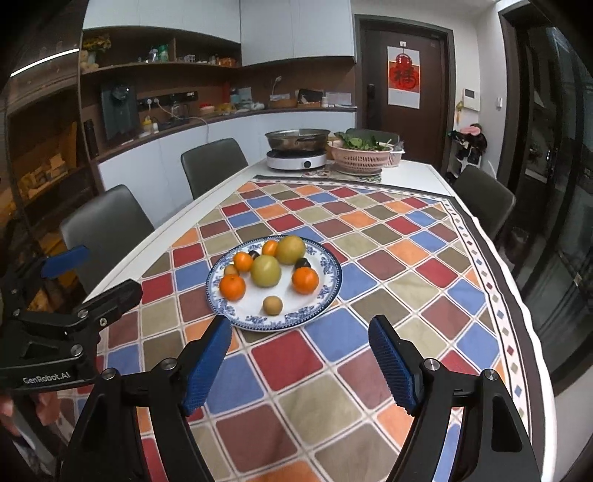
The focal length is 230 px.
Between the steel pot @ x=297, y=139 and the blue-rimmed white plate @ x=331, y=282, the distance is 59.3cm.
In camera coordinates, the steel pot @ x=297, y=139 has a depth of 72.9cm.
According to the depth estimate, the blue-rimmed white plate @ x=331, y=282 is 34.3cm from the camera.
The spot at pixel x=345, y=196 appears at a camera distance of 62.8cm.
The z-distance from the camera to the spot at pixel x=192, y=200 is 127.2cm.
